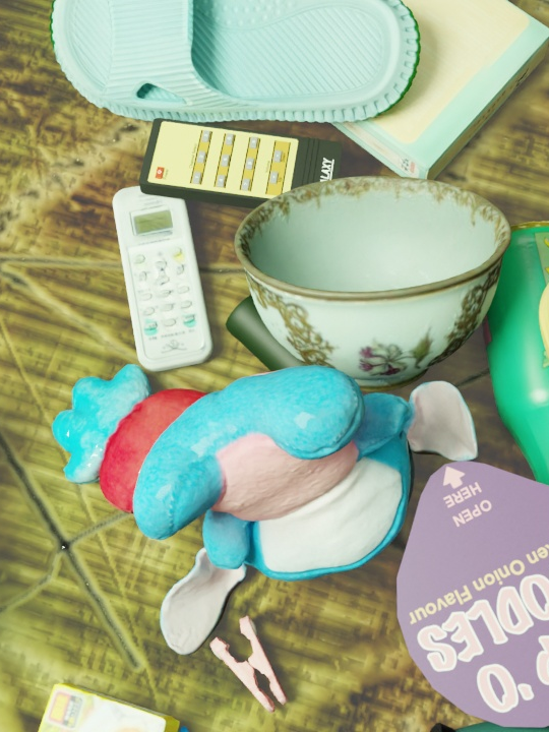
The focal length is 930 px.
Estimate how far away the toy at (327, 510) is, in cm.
51.6
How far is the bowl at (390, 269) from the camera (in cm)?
56.8
